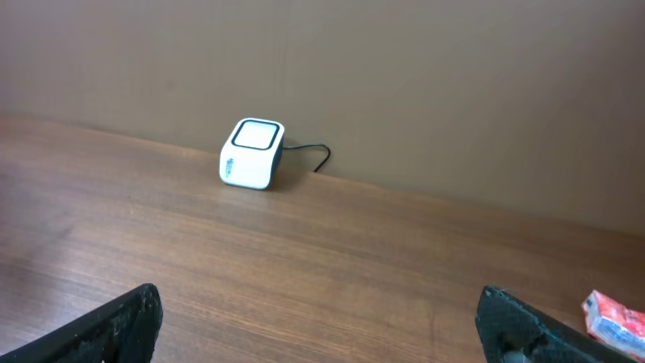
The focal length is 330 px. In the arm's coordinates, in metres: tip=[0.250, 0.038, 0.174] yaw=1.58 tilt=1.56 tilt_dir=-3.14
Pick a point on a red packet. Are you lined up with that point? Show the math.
Red packet: pixel (615, 323)
Going straight down, the gripper lands: below the picture
Offset right in the picture ≈ 0.318 m
Offset up in the picture ≈ 0.163 m
Picture right, in the arm's axes = (cos(yaw), sin(yaw)) = (cos(1.58), sin(1.58)) = (-0.009, 1.000)
Picture up, in the arm's axes = (-sin(yaw), cos(yaw)) = (-1.000, -0.009)
Move = offset right · picture right + offset up · picture up = 0.318 · (-0.009, 1.000) + 0.163 · (-1.000, -0.009) = (-0.166, 0.317) m
New position = tip + move = (0.250, 0.038) + (-0.166, 0.317) = (0.084, 0.355) m
Distance to move = √((-0.166)² + 0.317²) = 0.358 m
Lined up (within 0.02 m)? 0.358 ≥ 0.02, so no
